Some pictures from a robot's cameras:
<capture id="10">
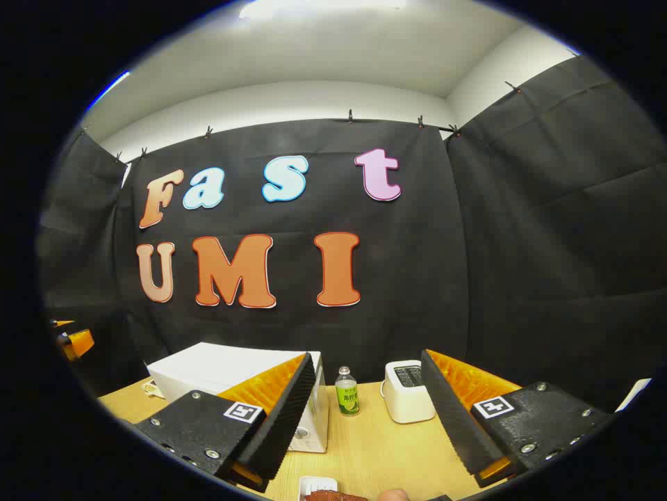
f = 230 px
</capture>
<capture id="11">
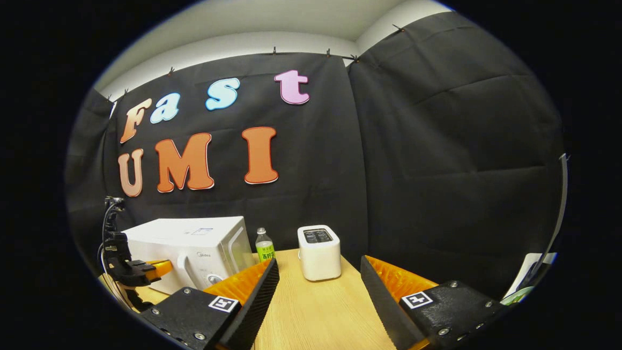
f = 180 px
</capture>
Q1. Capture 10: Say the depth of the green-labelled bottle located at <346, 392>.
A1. Roughly 0.502m from the viewpoint.

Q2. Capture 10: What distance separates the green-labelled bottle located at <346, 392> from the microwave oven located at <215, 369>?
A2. Straight line: 0.360m.

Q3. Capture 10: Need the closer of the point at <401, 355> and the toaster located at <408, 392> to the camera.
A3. The toaster located at <408, 392> is the nearer one.

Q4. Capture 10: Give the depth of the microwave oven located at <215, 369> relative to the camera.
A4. The camera is 0.430m from the microwave oven located at <215, 369>.

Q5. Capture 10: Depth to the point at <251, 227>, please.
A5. The depth is 0.860m.

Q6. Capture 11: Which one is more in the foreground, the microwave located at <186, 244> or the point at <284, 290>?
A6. The microwave located at <186, 244> is closer.

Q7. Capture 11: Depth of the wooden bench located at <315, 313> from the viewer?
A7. The camera is 0.305m from the wooden bench located at <315, 313>.

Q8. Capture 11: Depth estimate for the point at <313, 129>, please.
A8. The camera is 0.931m from the point at <313, 129>.

